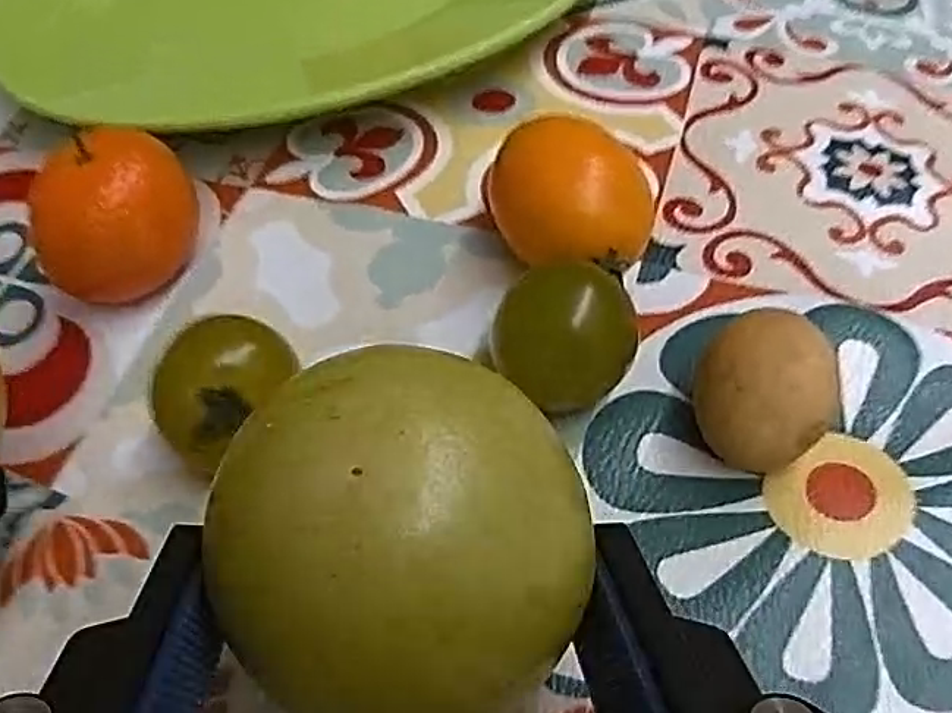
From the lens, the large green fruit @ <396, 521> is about 88 mm away.
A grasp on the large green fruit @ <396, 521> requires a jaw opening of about 45 mm.
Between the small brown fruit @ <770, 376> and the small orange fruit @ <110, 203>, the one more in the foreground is the small brown fruit.
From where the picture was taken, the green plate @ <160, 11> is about 291 mm away.
